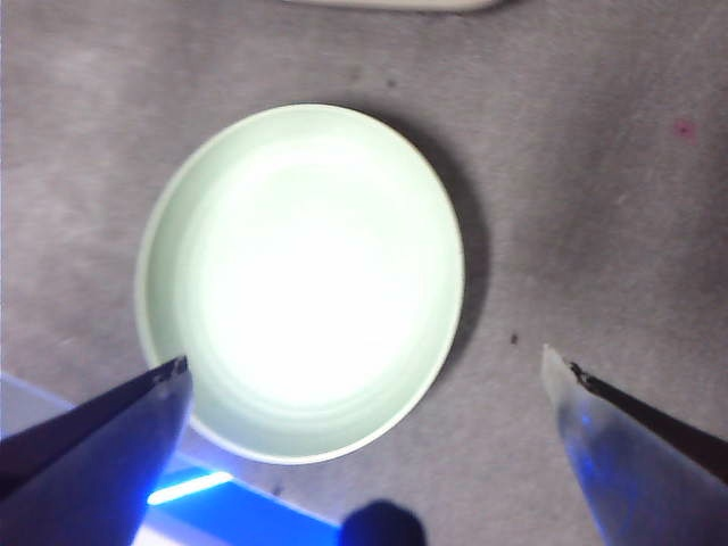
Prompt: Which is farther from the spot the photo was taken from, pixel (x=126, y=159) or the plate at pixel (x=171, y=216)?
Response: Pixel (x=126, y=159)

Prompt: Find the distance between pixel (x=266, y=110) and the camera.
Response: About 0.31 metres

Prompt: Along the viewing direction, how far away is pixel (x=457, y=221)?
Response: About 0.29 metres

